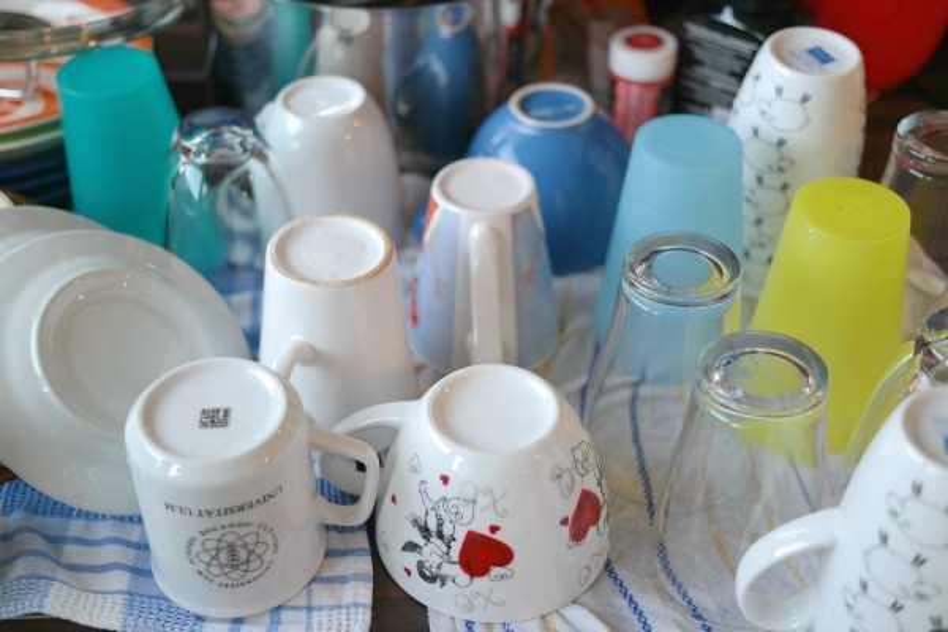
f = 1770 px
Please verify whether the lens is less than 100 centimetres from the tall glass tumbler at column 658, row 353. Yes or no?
yes
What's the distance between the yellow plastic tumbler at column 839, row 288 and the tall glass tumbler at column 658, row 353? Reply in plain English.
A straight line from the yellow plastic tumbler at column 839, row 288 to the tall glass tumbler at column 658, row 353 would be 8.2 centimetres long.
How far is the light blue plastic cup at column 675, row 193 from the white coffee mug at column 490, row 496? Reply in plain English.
The estimated distance from the white coffee mug at column 490, row 496 to the light blue plastic cup at column 675, row 193 is 18.9 centimetres.
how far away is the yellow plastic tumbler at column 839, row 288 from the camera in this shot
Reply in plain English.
The depth of the yellow plastic tumbler at column 839, row 288 is 74.7 centimetres.
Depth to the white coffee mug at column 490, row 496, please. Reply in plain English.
Looking through the camera, the white coffee mug at column 490, row 496 is about 68.0 centimetres away.
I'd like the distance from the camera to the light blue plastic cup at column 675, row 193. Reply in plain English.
The light blue plastic cup at column 675, row 193 sits 79.5 centimetres from the camera.
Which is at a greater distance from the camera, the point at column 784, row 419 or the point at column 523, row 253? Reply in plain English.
As for the point at column 784, row 419 and the point at column 523, row 253, the farther away is the point at column 523, row 253.
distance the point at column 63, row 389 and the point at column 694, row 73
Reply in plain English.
Taking depth into account, the point at column 63, row 389 and the point at column 694, row 73 are 38.5 centimetres apart.
